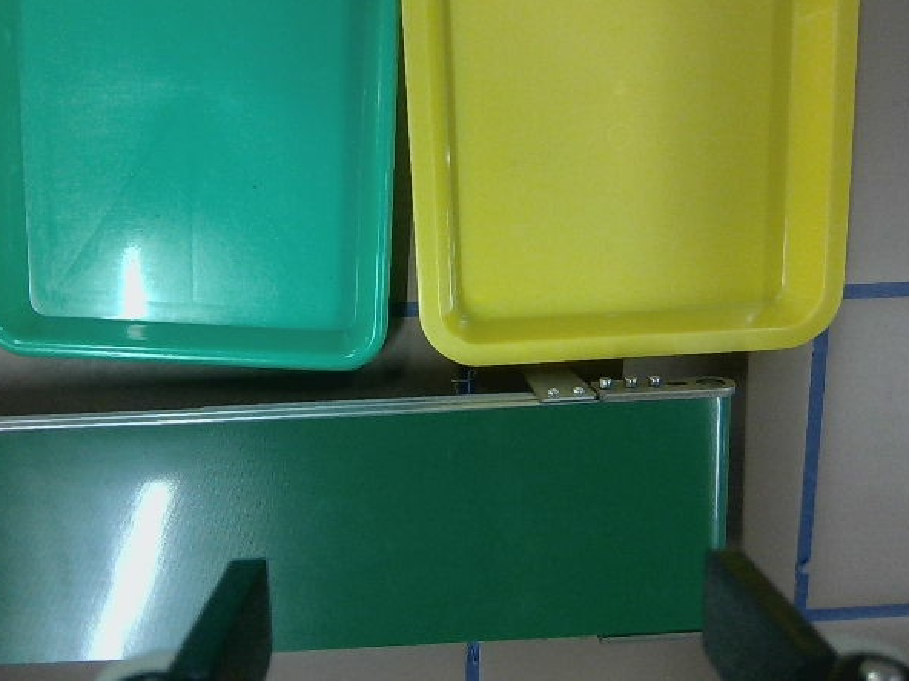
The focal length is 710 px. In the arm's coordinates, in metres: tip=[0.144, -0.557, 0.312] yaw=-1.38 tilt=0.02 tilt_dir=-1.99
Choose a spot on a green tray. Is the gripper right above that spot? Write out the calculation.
Green tray: at (181, 105)
Spot straight below the gripper: (441, 350)
Error right in the picture ≈ -0.157 m
Error up in the picture ≈ 0.154 m
Picture right, in the arm's axes = (cos(yaw), sin(yaw)) = (cos(-1.38), sin(-1.38)) = (0.190, -0.982)
Picture up, in the arm's axes = (-sin(yaw), cos(yaw)) = (0.982, 0.190)
Move = error right × picture right + error up × picture up = -0.157 × (0.190, -0.982) + 0.154 × (0.982, 0.190) = (0.121, 0.183) m
Goal = tip + move = (0.144, -0.557) + (0.121, 0.183) = (0.265, -0.374) m
Length of the move = √(0.121² + 0.183²) = 0.219 m
Lined up (within 0.02 m)? 0.219 ≥ 0.02, so no
